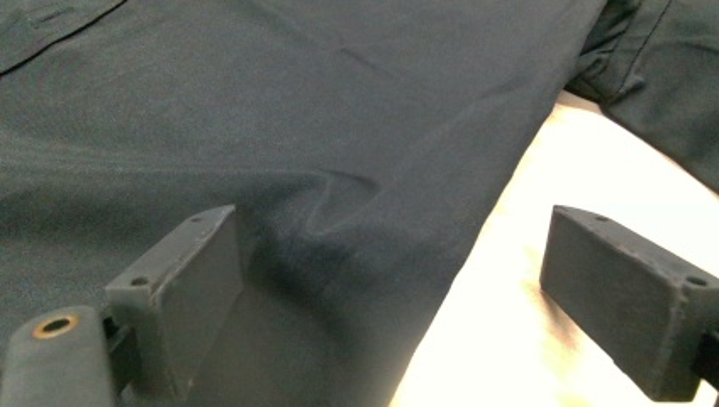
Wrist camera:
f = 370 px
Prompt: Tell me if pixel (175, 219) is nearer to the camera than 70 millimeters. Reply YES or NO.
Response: NO

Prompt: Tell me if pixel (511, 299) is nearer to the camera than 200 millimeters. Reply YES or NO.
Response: YES

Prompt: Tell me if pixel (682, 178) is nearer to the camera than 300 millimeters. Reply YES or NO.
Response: YES

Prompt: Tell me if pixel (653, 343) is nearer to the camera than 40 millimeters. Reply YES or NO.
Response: NO

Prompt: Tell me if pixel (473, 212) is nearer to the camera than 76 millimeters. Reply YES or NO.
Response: NO

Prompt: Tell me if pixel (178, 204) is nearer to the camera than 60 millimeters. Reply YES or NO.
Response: NO

